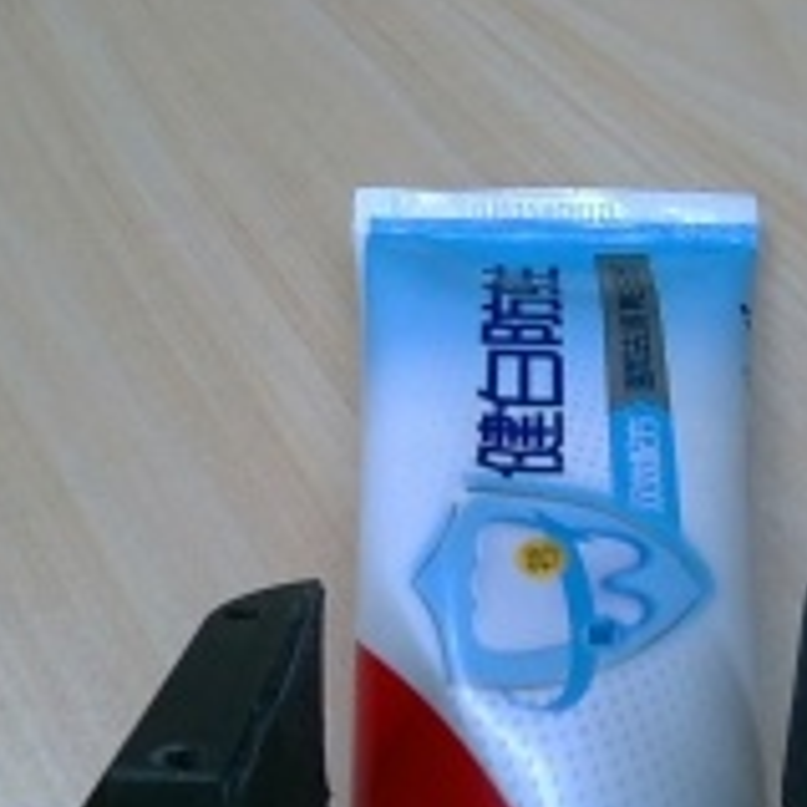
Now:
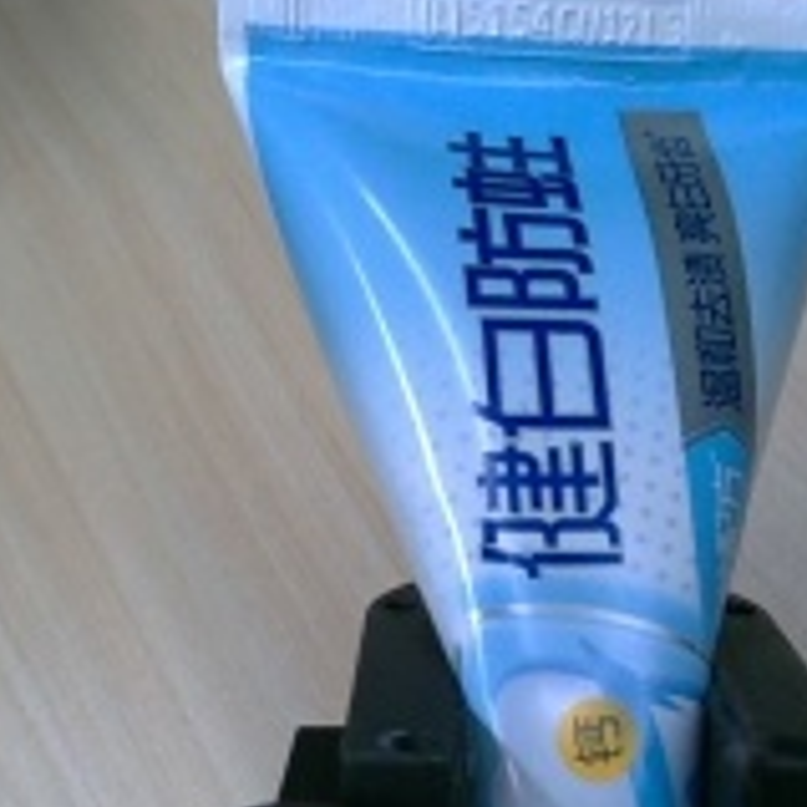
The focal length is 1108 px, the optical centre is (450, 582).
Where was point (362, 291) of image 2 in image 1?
moved
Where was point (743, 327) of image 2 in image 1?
moved
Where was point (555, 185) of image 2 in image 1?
moved
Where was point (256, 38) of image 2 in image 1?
moved
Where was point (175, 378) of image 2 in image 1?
[62, 162]
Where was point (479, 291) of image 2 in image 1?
moved
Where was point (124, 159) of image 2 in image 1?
out of view
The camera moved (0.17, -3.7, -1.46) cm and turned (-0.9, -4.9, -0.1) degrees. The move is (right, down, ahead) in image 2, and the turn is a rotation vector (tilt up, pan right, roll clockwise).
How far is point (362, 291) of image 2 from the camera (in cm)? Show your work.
In image 1: it moved, so can't triangulate
Depth by eye ≈ 8.7 cm
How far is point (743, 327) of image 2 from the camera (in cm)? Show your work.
In image 1: it moved, so can't triangulate
Depth by eye ≈ 8.8 cm
